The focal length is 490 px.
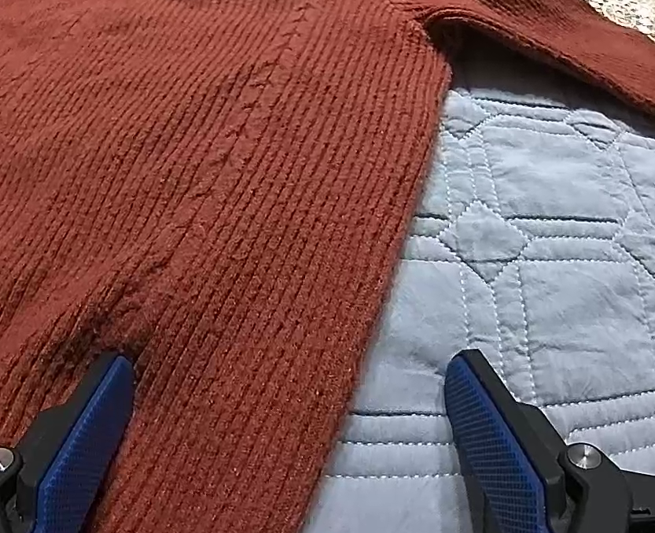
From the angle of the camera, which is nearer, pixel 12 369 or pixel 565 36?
pixel 12 369

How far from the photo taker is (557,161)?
162mm

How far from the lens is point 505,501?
0.260 feet

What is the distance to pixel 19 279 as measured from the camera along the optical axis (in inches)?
4.60

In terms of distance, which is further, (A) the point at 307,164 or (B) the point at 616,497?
(A) the point at 307,164

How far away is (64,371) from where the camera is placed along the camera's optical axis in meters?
0.104

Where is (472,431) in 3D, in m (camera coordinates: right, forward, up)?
(0.032, 0.099, -0.036)

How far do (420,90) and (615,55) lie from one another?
0.119m

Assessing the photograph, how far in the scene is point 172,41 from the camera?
0.603ft

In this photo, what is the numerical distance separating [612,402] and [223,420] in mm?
102

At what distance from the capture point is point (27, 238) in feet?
0.410

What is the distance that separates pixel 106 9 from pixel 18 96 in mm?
73

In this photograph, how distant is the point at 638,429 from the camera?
109 mm

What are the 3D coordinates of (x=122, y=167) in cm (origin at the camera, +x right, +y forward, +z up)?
(-6.5, 14.1, 3.1)

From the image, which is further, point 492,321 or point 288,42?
point 288,42

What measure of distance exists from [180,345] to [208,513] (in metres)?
0.041

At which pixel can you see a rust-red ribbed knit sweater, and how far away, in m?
(149, 146), 0.146 m

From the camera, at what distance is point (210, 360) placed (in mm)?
111
